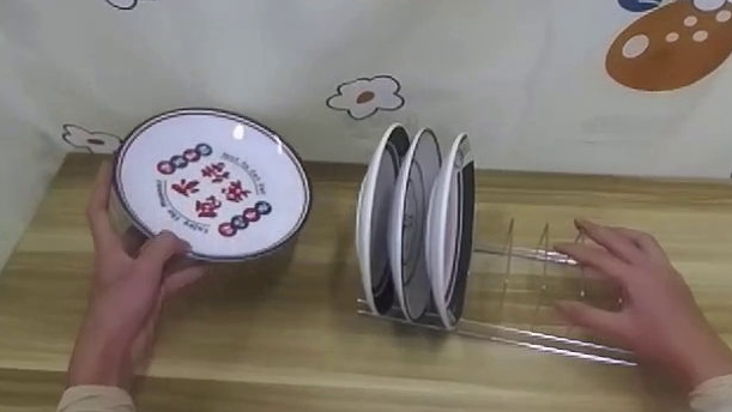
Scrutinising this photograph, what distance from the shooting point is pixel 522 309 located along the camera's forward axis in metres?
0.692

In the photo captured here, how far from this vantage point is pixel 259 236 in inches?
24.93

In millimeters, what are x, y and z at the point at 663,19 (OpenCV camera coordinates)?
(286, -179, 580)

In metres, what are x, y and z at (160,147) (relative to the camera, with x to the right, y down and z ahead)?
(-0.214, -0.062, 0.662)

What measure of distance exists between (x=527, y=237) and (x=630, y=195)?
161 millimetres

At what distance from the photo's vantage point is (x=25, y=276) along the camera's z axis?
0.753 metres

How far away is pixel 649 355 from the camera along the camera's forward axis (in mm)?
566

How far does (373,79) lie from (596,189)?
0.345 m

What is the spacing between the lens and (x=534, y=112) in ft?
2.354

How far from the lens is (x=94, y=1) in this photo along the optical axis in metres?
0.601

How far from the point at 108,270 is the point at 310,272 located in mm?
249

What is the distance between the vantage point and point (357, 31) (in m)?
0.599

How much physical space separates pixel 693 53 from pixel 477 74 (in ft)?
0.718

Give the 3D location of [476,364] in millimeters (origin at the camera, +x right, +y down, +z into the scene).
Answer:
(117, 165, 664)

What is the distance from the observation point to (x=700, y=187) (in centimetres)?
79.9

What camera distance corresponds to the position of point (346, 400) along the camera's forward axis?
0.644 meters

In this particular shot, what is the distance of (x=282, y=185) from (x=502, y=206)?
0.288m
